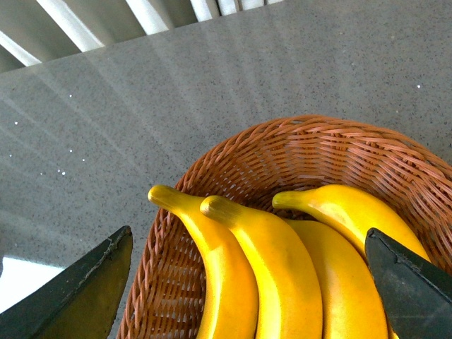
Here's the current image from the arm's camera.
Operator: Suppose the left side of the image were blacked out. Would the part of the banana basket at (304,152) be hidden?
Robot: no
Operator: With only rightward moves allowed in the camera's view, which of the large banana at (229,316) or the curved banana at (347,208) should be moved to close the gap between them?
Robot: the large banana
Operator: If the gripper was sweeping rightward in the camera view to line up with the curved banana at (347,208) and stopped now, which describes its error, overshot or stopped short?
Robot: stopped short
